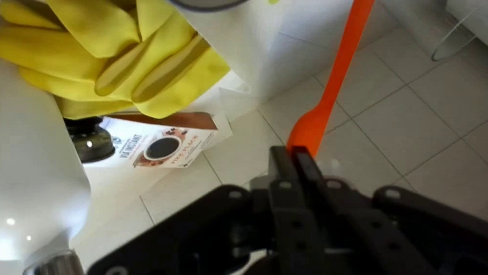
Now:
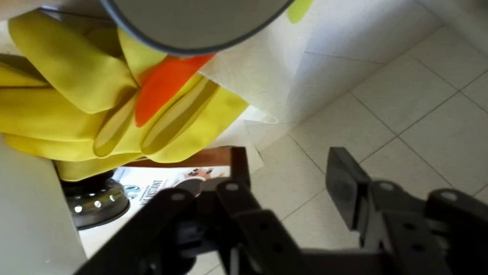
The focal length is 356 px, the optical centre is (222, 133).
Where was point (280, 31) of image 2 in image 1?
[260, 10]
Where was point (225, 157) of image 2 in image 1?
[199, 122]
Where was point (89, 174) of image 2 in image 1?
[86, 115]
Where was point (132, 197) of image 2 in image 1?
[115, 147]
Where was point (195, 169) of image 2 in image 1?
[172, 128]
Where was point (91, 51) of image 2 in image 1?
[104, 3]
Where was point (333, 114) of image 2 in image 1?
[298, 95]
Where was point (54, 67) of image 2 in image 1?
[70, 12]
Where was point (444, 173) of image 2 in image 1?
[387, 153]
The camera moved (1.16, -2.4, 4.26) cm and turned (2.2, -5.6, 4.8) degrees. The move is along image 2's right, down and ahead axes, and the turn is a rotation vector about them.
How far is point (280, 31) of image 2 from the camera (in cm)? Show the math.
Same point in image 1: (260, 10)
Lens distortion: small
With the camera's turn undone = (260, 10) rotated by (-2.2, 5.6, -4.8) degrees = (285, 19)
Parallax in y = 19 - 31 = -12 px
Pixels from centre = 19 - 133 = -114 px
Depth = (focal length * move down - pixels from centre * move ahead) / parallax = (356 * (-2.4) - (-114) * 4.26) / (-12) = (-854.4 - (-485.64)) / (-12) = -368.76 / (-12) = 30.7 cm
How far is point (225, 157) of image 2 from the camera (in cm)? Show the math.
Same point in image 1: (199, 122)
Lens distortion: small
With the camera's turn undone = (199, 122) rotated by (-2.2, 5.6, -4.8) degrees = (234, 136)
Parallax in y = 136 - 157 = -21 px
Pixels from centre = 136 - 133 = 3 px
Depth = (focal length * move down - pixels from centre * move ahead) / parallax = (356 * (-2.4) - 3 * 4.26) / (-21) = (-854.4 - 12.78) / (-21) = -867.18 / (-21) = 41.3 cm
